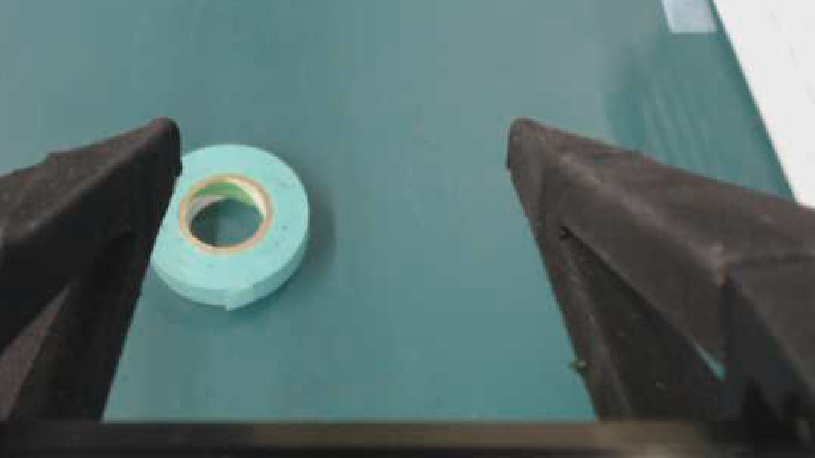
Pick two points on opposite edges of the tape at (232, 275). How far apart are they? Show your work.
True size ≈ 5.4 cm
Edge pixels: (211, 305), (261, 150)
Size in pixels = sqrt((261 - 211)^2 + (305 - 150)^2) = 163 px
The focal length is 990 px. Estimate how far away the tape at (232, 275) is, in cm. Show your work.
Distance = focal length * true size / size in pixels = 990 * 5.4 / 163 = 32.8 cm
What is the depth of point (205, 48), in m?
0.372
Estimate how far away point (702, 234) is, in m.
0.097
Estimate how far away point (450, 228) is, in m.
0.326
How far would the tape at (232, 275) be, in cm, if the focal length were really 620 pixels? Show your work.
Distance = focal length * true size / size in pixels = 620 * 5.4 / 163 = 20.5 cm
